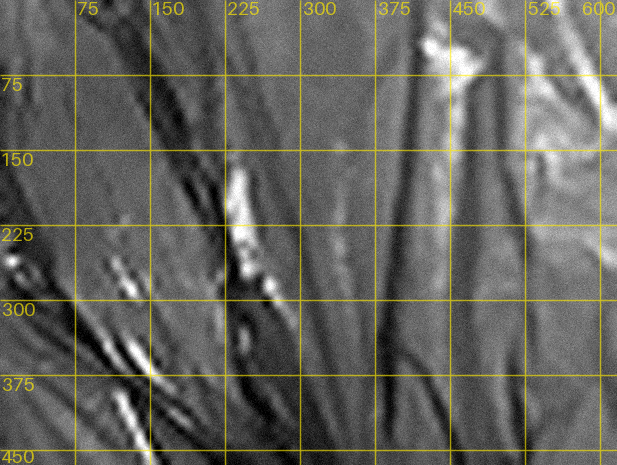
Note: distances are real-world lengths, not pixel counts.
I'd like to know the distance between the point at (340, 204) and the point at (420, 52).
29 millimetres.
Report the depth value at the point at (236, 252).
126 millimetres.
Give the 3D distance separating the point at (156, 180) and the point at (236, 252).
21 millimetres.
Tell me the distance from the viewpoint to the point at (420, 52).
124 millimetres.
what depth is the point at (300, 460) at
130 millimetres.
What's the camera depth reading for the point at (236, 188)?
127 millimetres.
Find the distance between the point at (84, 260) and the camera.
132 millimetres.
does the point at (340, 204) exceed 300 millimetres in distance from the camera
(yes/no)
No.
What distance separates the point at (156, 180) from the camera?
131 millimetres.
